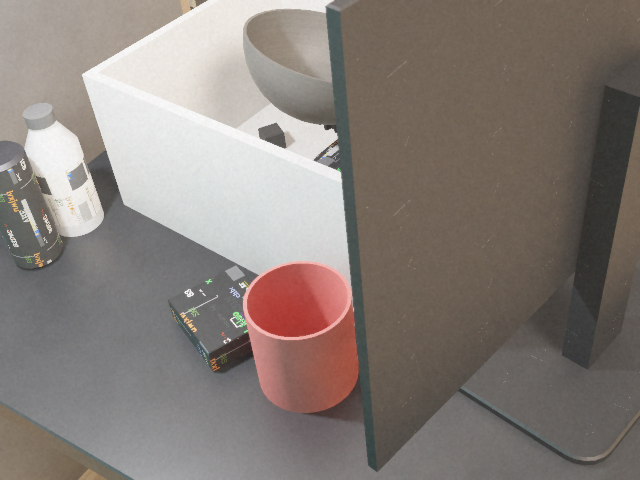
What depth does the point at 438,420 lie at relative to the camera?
689 mm

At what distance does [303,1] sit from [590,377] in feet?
1.819

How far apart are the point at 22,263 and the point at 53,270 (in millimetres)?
32

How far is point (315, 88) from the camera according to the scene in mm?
757

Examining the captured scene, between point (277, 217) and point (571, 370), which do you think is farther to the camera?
point (277, 217)

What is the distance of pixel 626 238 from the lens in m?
0.624

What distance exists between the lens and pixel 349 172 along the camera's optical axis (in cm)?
37.4

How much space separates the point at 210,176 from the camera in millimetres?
786

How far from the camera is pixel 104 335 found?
79.5 centimetres

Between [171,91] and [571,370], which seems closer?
[571,370]

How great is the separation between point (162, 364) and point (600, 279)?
391mm

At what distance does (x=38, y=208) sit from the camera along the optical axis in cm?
83.6

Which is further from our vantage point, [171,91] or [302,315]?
[171,91]

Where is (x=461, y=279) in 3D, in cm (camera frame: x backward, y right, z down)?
(-50.4, 8.6, 2.4)

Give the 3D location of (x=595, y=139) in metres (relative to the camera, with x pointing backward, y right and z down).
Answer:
(-0.566, 0.189, -0.069)

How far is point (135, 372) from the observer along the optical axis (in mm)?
757

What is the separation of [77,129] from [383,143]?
95.6cm
